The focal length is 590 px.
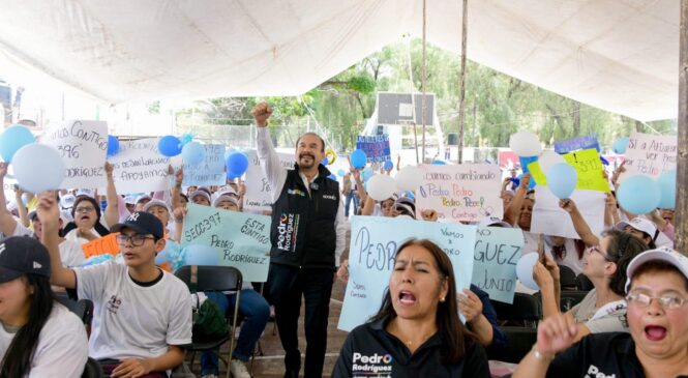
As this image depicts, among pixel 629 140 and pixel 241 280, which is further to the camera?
pixel 629 140

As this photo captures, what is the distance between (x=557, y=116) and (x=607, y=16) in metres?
25.8

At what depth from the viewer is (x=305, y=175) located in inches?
184

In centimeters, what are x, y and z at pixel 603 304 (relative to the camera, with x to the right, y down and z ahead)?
(126, 56, 285)

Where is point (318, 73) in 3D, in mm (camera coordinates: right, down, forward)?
(-612, -2740, 13906)

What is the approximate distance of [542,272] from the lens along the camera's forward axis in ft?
9.45

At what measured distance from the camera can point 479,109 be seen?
114 ft

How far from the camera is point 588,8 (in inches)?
341

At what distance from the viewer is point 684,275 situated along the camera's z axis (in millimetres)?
1918

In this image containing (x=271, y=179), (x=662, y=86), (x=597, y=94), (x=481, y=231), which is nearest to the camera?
(x=481, y=231)

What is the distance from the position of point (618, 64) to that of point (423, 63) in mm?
4087

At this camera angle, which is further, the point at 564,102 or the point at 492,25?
the point at 564,102

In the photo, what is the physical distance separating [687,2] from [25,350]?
320cm

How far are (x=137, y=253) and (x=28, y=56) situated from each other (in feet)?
14.3

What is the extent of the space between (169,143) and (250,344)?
2403mm

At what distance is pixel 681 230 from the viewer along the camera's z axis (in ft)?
8.80

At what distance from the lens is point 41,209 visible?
2.84m

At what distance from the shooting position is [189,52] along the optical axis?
813 cm

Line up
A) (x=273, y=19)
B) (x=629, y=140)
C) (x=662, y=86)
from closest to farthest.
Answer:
(x=629, y=140) < (x=273, y=19) < (x=662, y=86)

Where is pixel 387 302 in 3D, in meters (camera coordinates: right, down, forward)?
(0.19, 0.49, 2.54)

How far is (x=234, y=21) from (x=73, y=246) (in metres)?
4.43

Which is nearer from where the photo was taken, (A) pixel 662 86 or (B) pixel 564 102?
(A) pixel 662 86

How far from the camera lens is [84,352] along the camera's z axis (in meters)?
2.41
